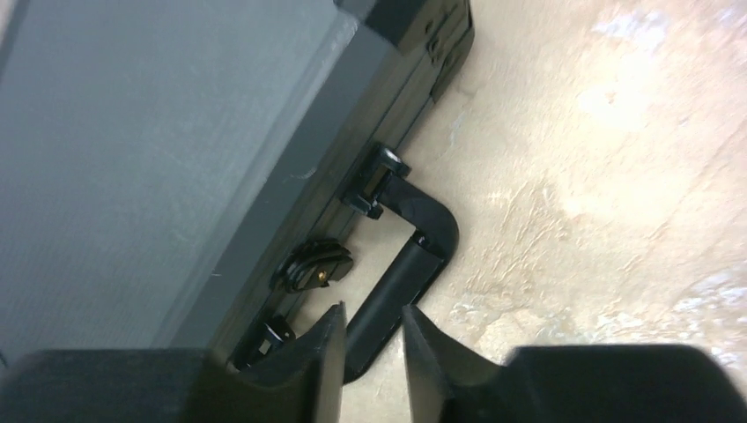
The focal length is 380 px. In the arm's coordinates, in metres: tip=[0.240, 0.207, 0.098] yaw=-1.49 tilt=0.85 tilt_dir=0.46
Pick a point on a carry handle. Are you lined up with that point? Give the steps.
Carry handle: pixel (426, 253)
Going straight down, the gripper lands at: (426, 284)
Gap right in the picture: about 0.001 m
Gap up in the picture: about 0.018 m
Picture right, in the arm's axes = (cos(yaw), sin(yaw)) = (cos(-1.49), sin(-1.49)) = (0.081, -0.997)
Picture up, in the arm's axes = (-sin(yaw), cos(yaw)) = (0.997, 0.081)
Move = gap right * picture right + gap up * picture up = 0.001 * (0.081, -0.997) + 0.018 * (0.997, 0.081) = (0.018, 0.000) m
New position = tip + move = (0.240, 0.207) + (0.018, 0.000) = (0.258, 0.207) m
Distance to move = sqrt(0.018^2 + 0.000^2) = 0.018 m
Lined up (within 0.02 m)? 0.018 < 0.02, so yes
